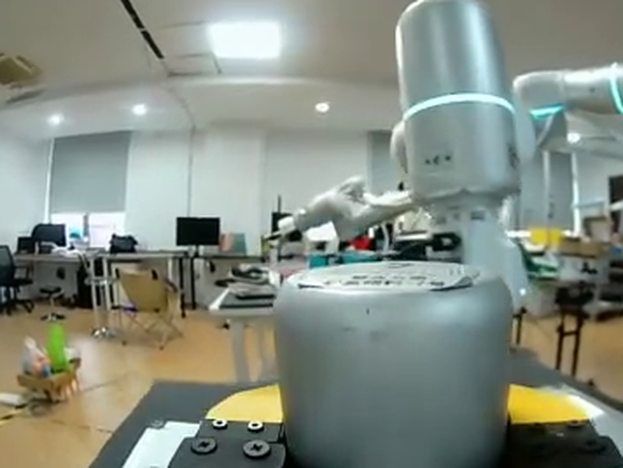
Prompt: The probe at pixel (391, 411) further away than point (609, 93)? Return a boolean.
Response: false

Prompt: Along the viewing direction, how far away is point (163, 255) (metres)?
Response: 4.442 m

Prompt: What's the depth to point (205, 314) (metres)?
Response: 4.500 m

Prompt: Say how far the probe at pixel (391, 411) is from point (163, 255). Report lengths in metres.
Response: 4.784 m

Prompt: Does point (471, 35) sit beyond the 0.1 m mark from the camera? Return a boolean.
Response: true

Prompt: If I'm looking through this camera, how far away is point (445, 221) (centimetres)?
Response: 28.2 cm

